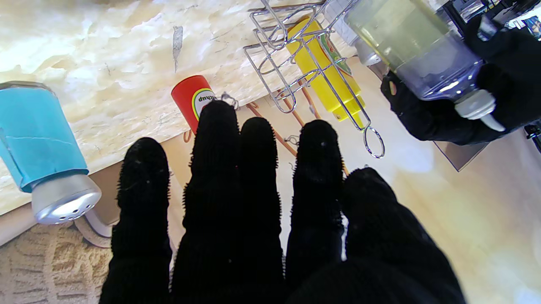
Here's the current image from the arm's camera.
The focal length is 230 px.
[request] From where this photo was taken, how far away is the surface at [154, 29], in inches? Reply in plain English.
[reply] The surface at [154, 29] is at a depth of 6.8 in.
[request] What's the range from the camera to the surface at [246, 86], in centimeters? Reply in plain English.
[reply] From the lens, the surface at [246, 86] is about 41.0 cm away.
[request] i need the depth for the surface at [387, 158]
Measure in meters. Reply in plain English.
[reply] The range from the camera to the surface at [387, 158] is 0.612 m.
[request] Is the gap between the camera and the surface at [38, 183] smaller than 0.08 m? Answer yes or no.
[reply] no
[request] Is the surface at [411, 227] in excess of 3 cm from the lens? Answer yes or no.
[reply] yes
